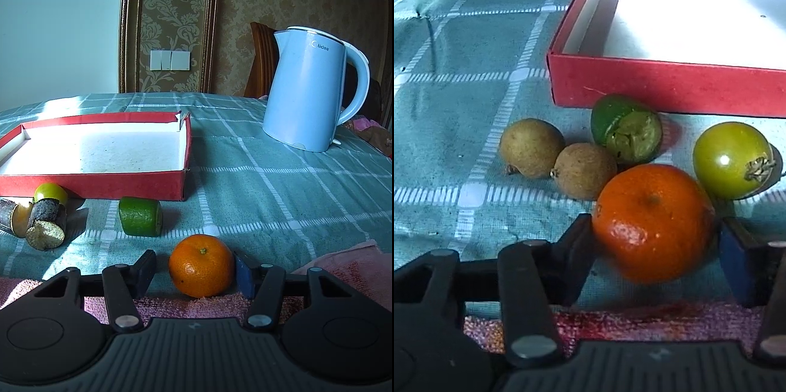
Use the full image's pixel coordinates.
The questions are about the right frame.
Q1. If you measured straight from the empty red tray at x=785, y=91 to pixel x=758, y=94 with a ruler, what would you get (inches)?
A1. Approx. 0.6 inches

Q2. Okay, the empty red tray at x=785, y=91 versus pixel x=726, y=32: which one's closer to the camera?
A2. The empty red tray at x=785, y=91

Q3. between pixel x=778, y=8 and pixel x=452, y=206 which is further from camera
A3. Pixel x=778, y=8

Q4. Is distance camera to pixel x=639, y=325 smaller than 2.7 inches? Write 1 for yes and 0 for no.
A4. 0

Q5. Kindly provide the distance between pixel x=639, y=325 and pixel x=585, y=130. I need it in inches.
A5. Approx. 4.6 inches

